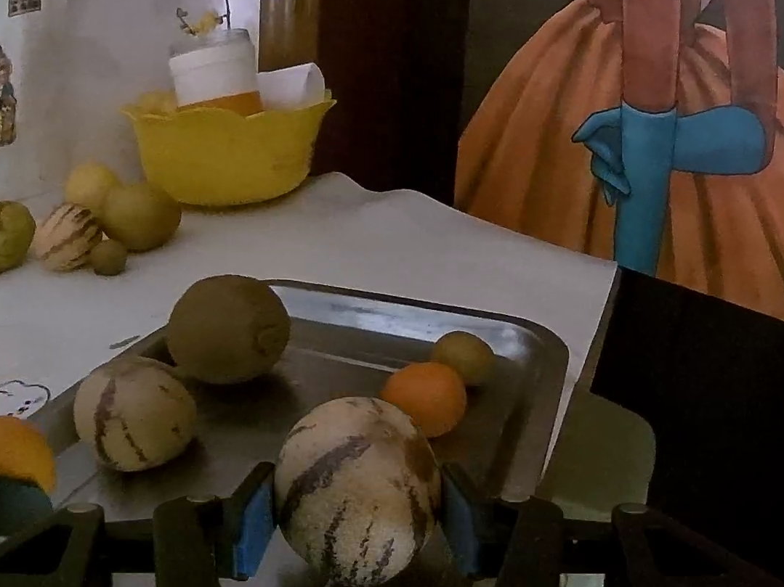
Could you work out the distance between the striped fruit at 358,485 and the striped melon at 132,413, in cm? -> 10.6 cm
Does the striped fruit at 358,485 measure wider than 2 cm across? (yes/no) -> yes
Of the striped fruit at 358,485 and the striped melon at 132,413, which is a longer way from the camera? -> the striped melon
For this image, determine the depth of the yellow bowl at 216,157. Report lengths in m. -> 0.428 m
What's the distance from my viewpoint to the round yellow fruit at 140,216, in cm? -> 37.4 cm
